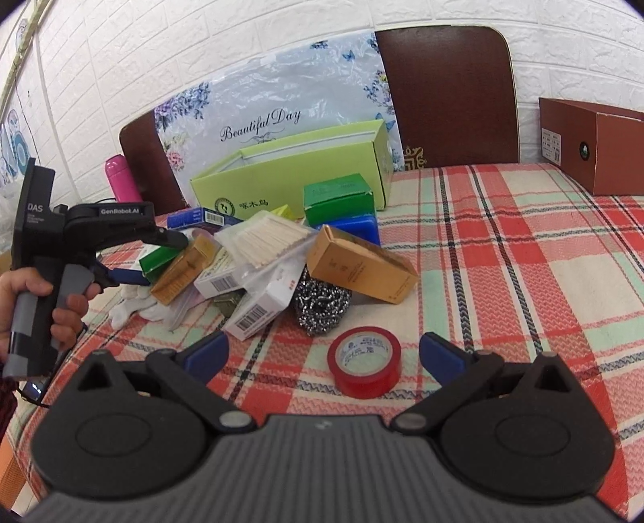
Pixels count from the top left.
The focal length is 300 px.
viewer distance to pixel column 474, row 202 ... 0.327 meters.
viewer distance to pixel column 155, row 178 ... 0.631 meters.
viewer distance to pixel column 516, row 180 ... 0.342 meters.
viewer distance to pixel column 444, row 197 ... 0.358 meters.
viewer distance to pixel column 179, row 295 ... 0.288 meters.
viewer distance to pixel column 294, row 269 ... 0.221 meters.
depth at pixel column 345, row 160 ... 0.336 meters.
